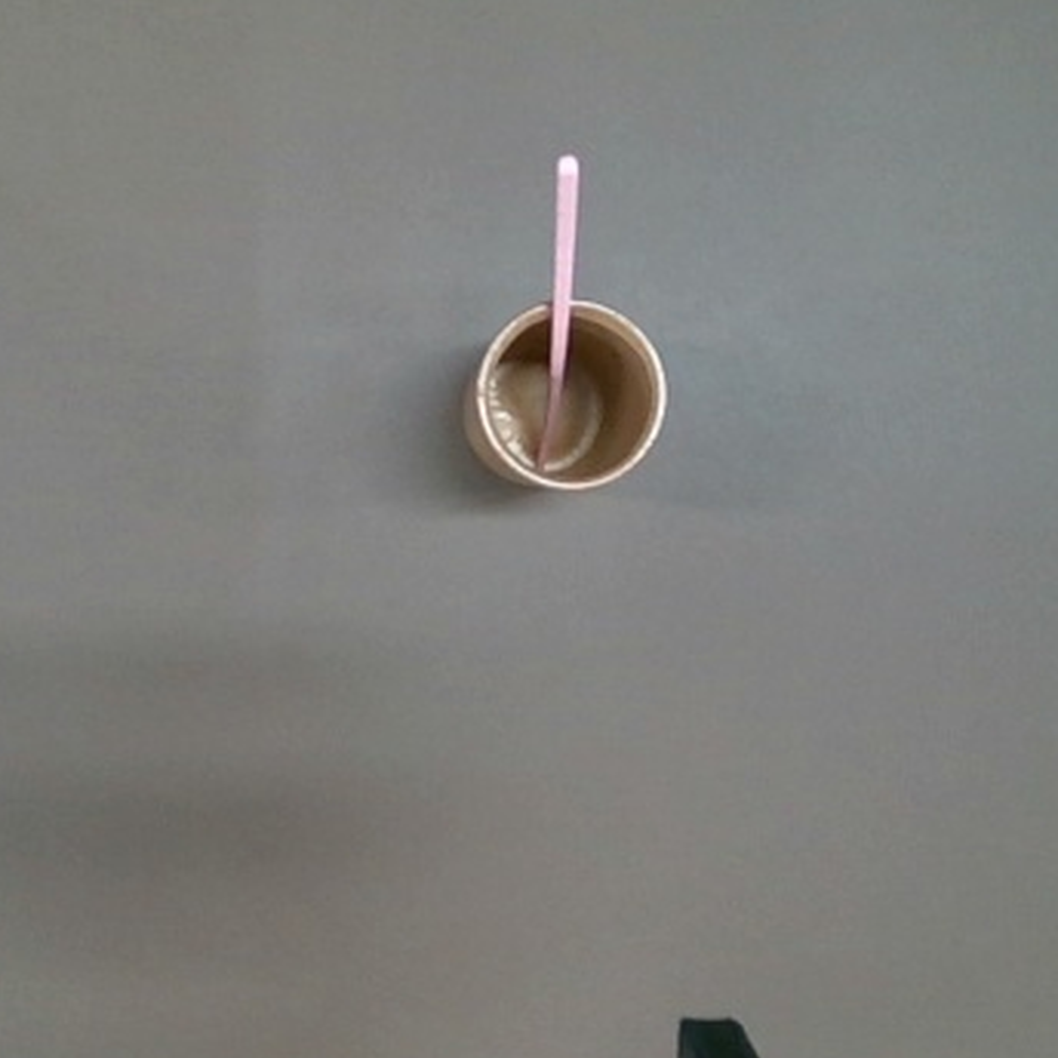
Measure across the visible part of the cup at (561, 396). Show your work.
Actual size ~ 9.1 cm
Endpoints: (465, 396), (662, 396)
Size in pixels = 662 - 465 = 197 px
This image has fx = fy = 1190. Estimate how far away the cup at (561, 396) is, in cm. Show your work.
Depth = focal length * actual size / size in pixels = 1190 * 9.1 / 197 = 55.0 cm
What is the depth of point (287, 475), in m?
0.64
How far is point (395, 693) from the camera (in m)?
0.65
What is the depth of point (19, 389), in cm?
63.4
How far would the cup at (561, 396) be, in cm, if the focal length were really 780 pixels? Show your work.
Depth = focal length * actual size / size in pixels = 780 * 9.1 / 197 = 36.0 cm
